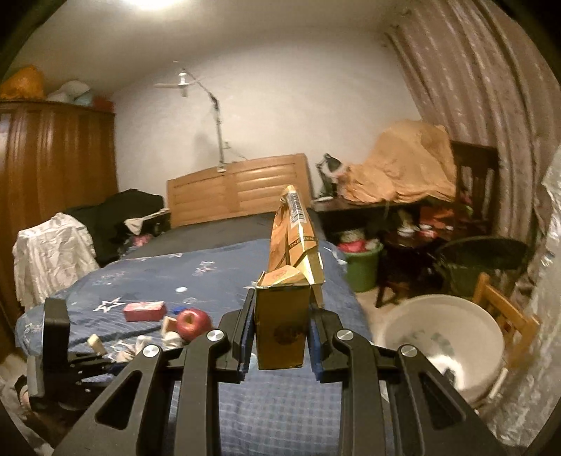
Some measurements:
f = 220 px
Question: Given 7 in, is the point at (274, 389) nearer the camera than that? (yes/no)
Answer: No.

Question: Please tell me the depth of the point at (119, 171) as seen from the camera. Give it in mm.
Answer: Approximately 2174 mm.

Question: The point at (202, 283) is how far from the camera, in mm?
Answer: Approximately 692 mm.

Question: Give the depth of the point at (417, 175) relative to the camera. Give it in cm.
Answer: Approximately 126.4 cm.

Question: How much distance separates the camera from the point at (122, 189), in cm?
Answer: Approximately 223.4 cm.

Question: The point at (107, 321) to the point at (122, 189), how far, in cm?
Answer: Approximately 253.5 cm.

